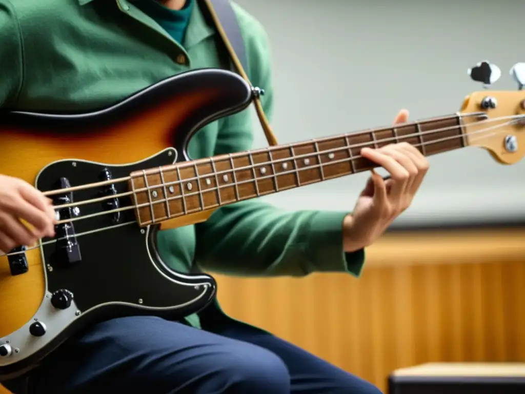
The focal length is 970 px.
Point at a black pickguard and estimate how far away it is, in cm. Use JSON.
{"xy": [116, 252], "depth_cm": 134.2}
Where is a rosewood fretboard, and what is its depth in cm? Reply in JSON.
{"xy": [277, 168], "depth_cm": 143.0}
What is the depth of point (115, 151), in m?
1.349
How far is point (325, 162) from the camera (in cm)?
145.5
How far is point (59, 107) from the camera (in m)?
1.366
